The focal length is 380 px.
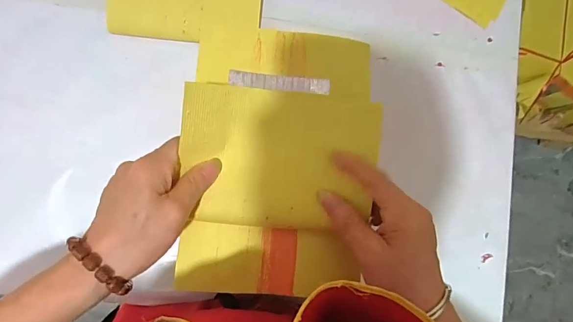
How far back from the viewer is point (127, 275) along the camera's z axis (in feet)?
0.786

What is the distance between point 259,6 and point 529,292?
1.519 m

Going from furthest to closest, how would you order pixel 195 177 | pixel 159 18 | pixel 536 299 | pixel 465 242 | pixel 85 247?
pixel 536 299 → pixel 465 242 → pixel 159 18 → pixel 195 177 → pixel 85 247

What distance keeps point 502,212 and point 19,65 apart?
1.861 ft

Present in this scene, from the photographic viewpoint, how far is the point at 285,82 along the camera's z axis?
0.335 m

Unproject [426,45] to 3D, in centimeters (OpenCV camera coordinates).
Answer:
(16.7, -13.8, 45.4)

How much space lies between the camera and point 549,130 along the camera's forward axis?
1321mm

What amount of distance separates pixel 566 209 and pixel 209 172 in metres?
1.625

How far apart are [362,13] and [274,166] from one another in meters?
0.253

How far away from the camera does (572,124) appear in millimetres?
1221

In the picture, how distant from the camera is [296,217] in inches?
11.65

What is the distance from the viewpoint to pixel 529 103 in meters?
1.027

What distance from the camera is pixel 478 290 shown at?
0.437 m

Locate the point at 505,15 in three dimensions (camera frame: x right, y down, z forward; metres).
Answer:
(0.270, -0.179, 0.469)

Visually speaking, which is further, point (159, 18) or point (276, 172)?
point (159, 18)

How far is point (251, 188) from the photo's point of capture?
0.971 ft

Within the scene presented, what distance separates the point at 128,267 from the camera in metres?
0.237

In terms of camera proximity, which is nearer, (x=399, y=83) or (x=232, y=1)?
(x=232, y=1)

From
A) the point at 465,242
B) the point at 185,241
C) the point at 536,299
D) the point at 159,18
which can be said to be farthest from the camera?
the point at 536,299

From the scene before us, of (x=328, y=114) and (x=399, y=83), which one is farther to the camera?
(x=399, y=83)

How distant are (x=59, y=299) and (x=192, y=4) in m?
0.302

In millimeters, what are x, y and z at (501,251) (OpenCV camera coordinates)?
(248, 105, 441)

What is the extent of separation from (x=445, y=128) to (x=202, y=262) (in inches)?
12.33
